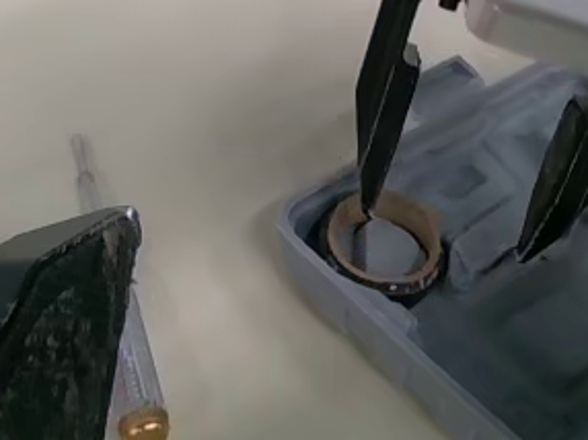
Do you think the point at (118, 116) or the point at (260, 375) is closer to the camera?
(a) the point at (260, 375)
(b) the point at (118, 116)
(a)
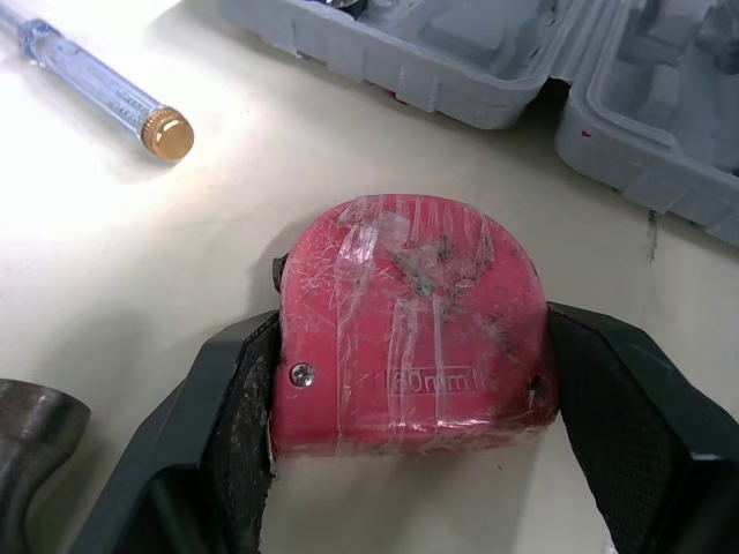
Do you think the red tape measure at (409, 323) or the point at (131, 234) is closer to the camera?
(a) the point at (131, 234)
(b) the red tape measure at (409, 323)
(b)
